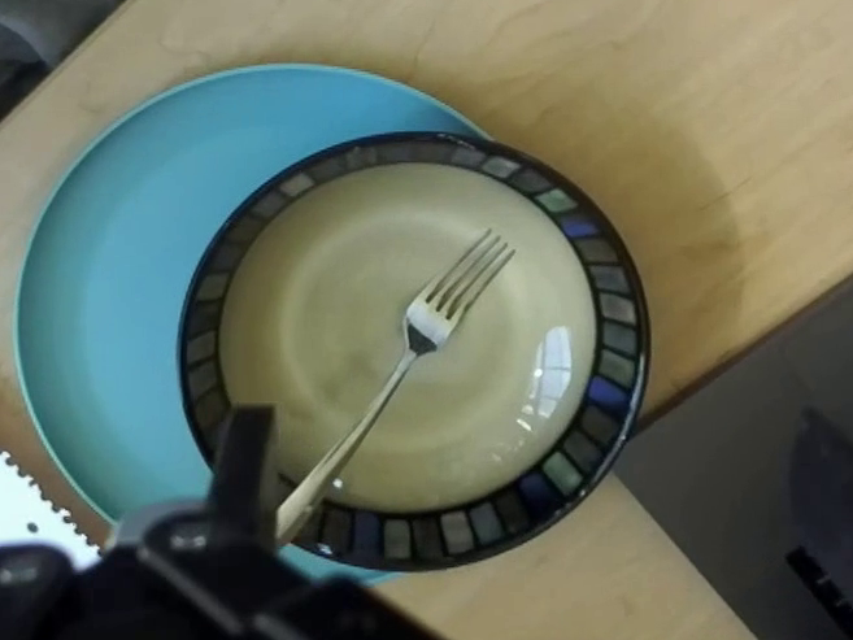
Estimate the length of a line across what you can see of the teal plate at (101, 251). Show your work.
True span ≈ 22.2 cm
Edges: (46, 442), (340, 68)
Apparent span = √((340 - 46)² + (442 - 68)²) = 476 px
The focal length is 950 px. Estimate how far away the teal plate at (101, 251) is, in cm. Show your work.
Distance from the camera = focal length · true span / apparent span = 950 · 22.2 / 476 = 44.3 cm
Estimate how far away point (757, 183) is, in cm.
43.8
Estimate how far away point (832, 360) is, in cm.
46.1
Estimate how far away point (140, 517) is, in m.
0.468
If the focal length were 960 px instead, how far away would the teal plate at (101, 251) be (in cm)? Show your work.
Distance from the camera = focal length · true span / apparent span = 960 · 22.2 / 476 = 44.8 cm
